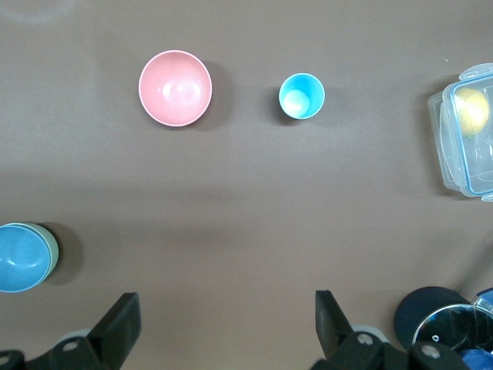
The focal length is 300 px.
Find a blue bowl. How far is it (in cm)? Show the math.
Position in the image: (302, 92)
Endpoints: (301, 73), (301, 119)
Apparent size = 119 − 73 = 46 px
Physical size ≈ 8.5 cm
Distance from the camera = focal length × physical size ÷ apparent size = 300 × 8.5 ÷ 46 = 55.4 cm
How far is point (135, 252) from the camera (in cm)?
63.4
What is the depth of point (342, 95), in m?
0.58
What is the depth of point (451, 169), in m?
0.55
